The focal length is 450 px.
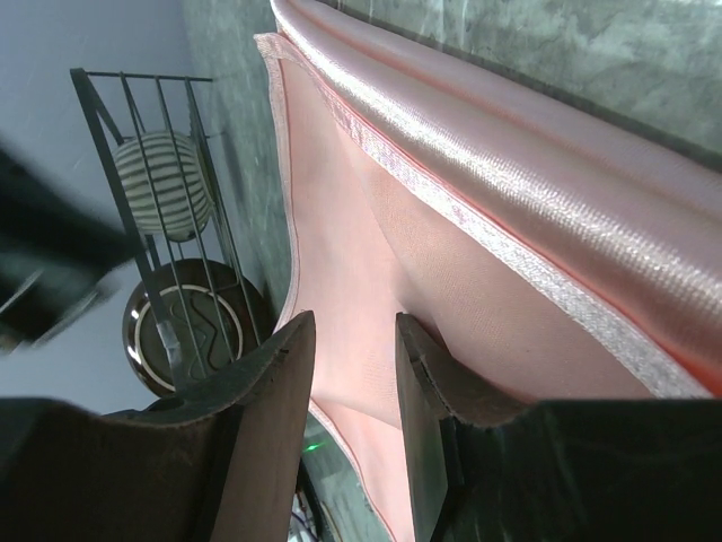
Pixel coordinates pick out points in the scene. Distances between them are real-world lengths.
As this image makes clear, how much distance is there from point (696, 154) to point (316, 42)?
105mm

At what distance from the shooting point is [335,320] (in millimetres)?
209

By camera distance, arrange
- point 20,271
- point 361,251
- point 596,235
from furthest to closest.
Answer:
point 20,271, point 361,251, point 596,235

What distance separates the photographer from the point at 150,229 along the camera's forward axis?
1.386 feet

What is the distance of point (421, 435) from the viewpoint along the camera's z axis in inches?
3.43

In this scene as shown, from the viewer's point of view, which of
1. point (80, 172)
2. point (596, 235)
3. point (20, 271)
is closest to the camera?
point (596, 235)

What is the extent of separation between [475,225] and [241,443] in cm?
5.7

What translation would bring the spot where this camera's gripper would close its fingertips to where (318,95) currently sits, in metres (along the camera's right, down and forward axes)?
(-0.013, -0.080, 0.008)

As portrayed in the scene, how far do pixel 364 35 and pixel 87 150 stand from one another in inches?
24.22

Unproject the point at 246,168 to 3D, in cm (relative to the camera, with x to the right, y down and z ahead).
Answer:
(-10.8, -8.7, 38.8)

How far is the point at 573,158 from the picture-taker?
0.219 ft

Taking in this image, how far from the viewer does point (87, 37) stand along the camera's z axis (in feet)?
1.76

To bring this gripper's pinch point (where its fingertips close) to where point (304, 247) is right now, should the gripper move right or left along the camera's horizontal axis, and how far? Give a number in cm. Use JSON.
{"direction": "left", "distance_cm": 2.8}

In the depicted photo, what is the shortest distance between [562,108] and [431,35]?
0.143 feet

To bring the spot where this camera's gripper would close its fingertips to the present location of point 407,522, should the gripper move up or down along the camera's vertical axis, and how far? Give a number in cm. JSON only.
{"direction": "down", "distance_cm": 10.3}

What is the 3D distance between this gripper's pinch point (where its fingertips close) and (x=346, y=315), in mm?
48

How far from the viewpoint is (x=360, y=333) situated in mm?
187

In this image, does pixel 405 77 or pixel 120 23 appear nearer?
pixel 405 77

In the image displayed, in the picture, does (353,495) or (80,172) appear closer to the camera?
(353,495)

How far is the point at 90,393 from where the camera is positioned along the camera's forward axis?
2.490ft

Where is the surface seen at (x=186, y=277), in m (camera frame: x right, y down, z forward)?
(-0.176, 0.008, 0.425)

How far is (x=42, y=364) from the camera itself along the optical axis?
703 millimetres

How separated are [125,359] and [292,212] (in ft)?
2.27

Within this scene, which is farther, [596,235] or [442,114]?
[442,114]

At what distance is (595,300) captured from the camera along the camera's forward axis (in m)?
0.07

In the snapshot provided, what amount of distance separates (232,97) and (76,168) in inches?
14.78

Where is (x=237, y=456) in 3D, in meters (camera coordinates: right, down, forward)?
(-0.021, 0.030, 0.070)
